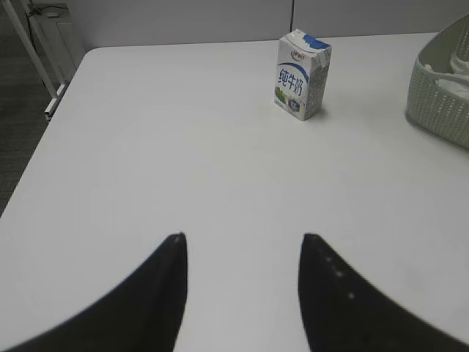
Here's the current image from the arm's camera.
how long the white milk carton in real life 4.4 inches
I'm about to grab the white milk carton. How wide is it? 2.8 inches
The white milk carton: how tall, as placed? 4.1 inches
